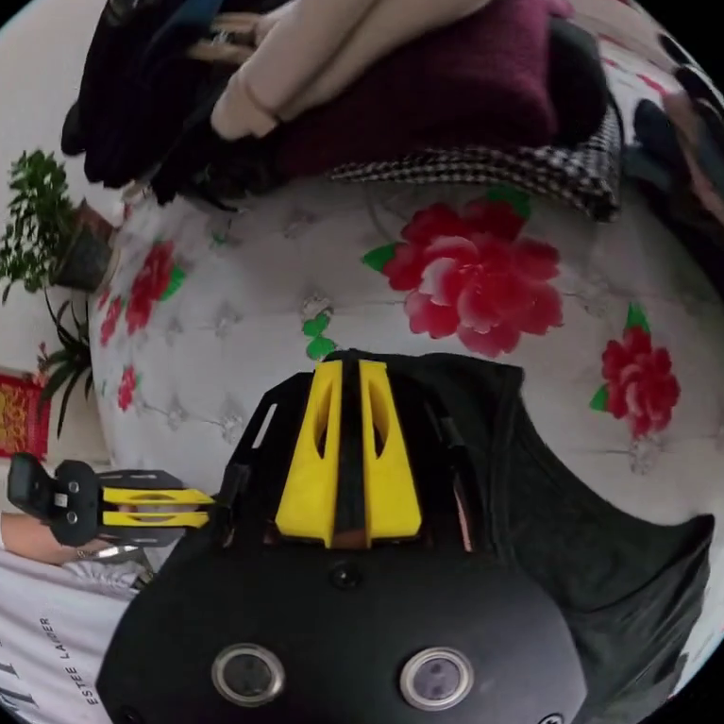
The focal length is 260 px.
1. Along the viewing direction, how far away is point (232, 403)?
24.4 centimetres
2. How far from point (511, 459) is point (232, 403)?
24.7 centimetres
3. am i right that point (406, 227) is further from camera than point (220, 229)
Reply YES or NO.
NO
